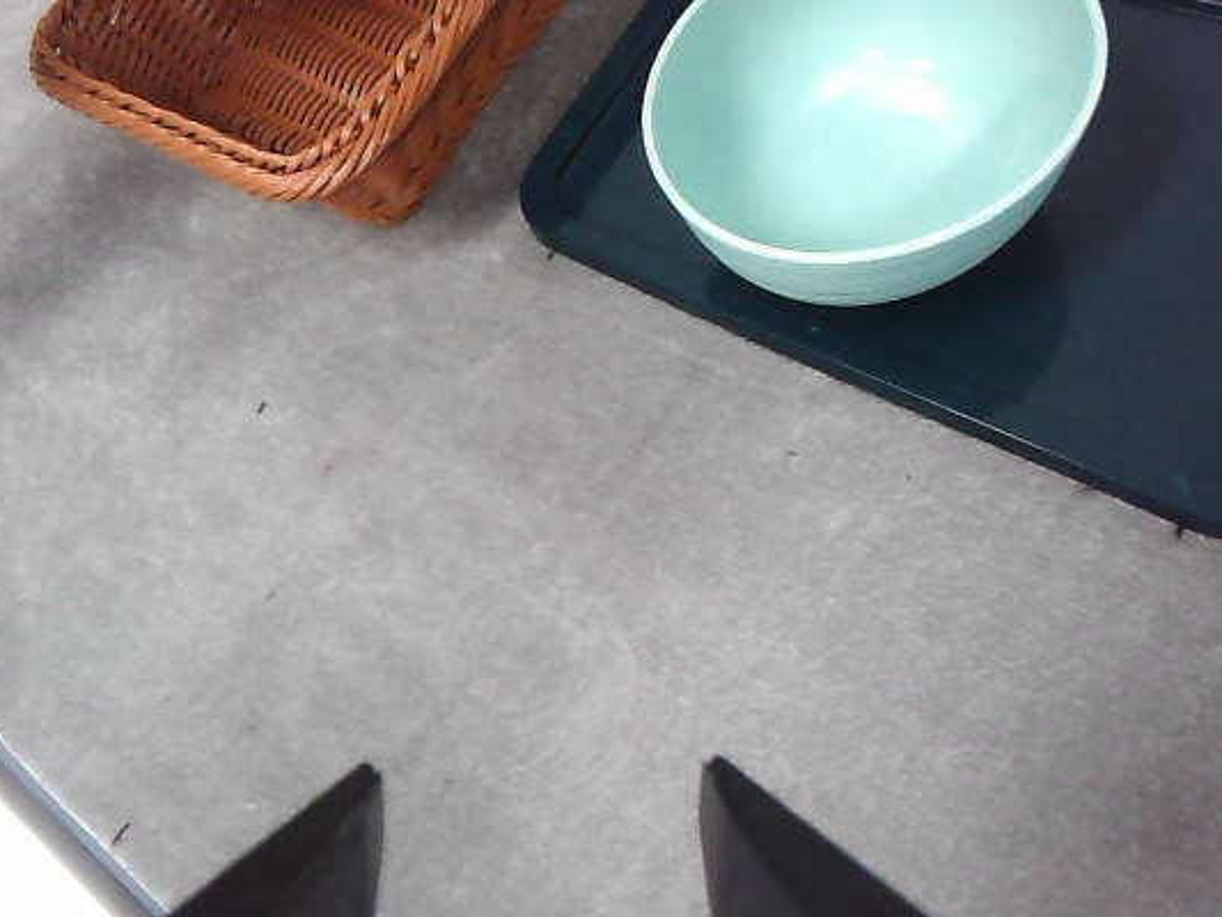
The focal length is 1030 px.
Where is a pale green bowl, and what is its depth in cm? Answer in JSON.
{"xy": [851, 150], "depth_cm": 33.7}
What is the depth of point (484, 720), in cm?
31.3
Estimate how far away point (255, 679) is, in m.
0.346
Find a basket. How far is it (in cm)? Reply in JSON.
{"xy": [377, 113], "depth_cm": 33.2}
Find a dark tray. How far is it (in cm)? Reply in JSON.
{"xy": [1092, 349], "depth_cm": 29.1}
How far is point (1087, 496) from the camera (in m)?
0.280
